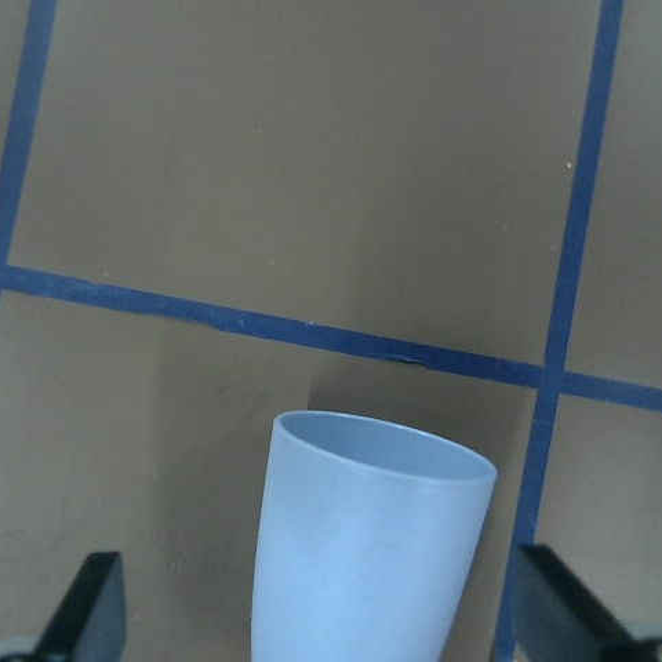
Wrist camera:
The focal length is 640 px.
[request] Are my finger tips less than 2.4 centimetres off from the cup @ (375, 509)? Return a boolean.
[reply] False
